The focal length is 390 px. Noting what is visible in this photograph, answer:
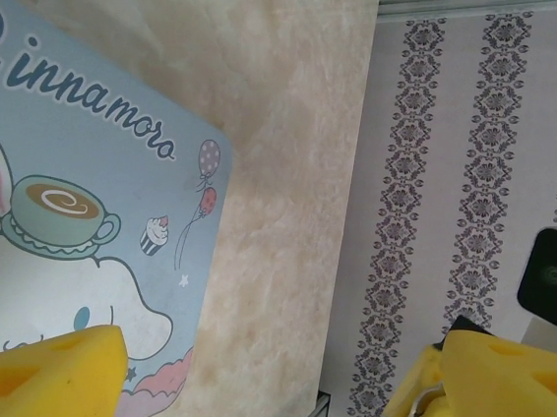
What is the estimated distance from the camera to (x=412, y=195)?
2.234ft

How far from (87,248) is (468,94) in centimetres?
69.3

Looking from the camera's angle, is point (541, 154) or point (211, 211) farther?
point (541, 154)

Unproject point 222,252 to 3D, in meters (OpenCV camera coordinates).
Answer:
(-0.047, 0.037, 0.331)

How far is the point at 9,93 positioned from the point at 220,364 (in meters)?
0.31

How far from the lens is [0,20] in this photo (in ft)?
0.31

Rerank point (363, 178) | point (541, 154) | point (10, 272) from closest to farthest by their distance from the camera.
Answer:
point (10, 272) → point (541, 154) → point (363, 178)

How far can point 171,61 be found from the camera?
0.25m

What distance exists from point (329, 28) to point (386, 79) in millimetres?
285

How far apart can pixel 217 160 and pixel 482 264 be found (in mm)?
580

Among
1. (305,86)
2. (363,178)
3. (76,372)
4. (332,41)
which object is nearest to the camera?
(76,372)

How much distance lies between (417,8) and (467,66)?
144 mm

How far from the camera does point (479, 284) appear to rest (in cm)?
62.0

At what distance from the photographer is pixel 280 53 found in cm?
37.6

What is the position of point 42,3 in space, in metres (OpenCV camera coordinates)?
(-0.107, -0.093, 0.173)

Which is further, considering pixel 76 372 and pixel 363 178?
pixel 363 178

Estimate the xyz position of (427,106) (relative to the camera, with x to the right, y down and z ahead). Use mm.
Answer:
(266, -182, 685)

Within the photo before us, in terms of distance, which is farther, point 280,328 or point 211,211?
point 280,328

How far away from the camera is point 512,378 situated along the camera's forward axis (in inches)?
2.66

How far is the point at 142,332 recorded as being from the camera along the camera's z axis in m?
0.15

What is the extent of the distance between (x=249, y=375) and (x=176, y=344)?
258 mm

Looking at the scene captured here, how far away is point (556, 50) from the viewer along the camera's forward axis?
1.996 ft

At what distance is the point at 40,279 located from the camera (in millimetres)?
112
